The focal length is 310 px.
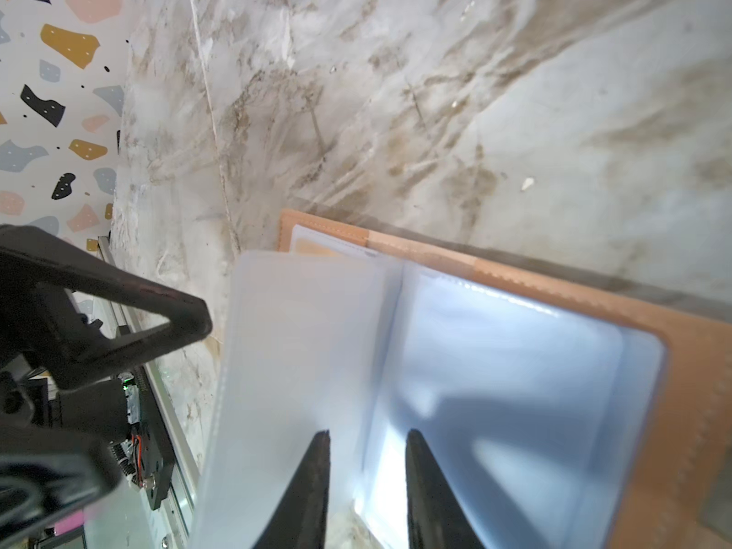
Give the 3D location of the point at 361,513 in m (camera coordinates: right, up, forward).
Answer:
(-0.002, -0.093, 0.129)

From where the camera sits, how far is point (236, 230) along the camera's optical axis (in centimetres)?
20.3

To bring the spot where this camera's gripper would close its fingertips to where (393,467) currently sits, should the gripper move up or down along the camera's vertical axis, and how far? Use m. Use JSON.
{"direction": "down", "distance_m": 0.018}

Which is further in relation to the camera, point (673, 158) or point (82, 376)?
point (82, 376)

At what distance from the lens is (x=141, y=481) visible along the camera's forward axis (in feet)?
1.019

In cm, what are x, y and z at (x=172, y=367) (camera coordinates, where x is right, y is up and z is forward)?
(-18.0, -8.0, 28.7)

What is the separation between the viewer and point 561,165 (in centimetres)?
8.3

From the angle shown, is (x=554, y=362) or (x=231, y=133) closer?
(x=554, y=362)

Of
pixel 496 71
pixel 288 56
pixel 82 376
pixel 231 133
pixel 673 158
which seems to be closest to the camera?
pixel 673 158

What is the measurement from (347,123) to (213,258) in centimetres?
14.6

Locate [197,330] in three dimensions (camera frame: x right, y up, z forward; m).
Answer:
(-0.068, -0.021, 0.124)

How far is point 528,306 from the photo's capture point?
0.084m

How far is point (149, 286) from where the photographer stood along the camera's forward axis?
0.120 meters

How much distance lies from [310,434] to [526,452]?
0.207ft

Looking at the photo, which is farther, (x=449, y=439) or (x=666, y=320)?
(x=449, y=439)

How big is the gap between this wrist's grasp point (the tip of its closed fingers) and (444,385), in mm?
30

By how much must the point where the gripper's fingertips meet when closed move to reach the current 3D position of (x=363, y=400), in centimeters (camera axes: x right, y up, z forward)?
(-0.2, 0.7, 1.9)

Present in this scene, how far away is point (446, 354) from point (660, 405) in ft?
0.165

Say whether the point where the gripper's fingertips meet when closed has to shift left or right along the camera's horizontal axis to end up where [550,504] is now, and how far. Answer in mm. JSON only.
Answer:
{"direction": "right", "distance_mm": 46}

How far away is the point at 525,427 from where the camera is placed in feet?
0.273

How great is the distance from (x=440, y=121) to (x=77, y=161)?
0.578 metres

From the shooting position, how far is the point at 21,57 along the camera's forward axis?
14.88 inches

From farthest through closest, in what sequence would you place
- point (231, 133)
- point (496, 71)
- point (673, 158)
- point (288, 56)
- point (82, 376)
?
1. point (231, 133)
2. point (288, 56)
3. point (82, 376)
4. point (496, 71)
5. point (673, 158)

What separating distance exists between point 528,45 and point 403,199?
5.6 centimetres

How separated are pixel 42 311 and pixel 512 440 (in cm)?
16.7

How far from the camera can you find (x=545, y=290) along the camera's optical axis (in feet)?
0.277

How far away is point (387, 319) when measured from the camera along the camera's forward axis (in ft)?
0.372
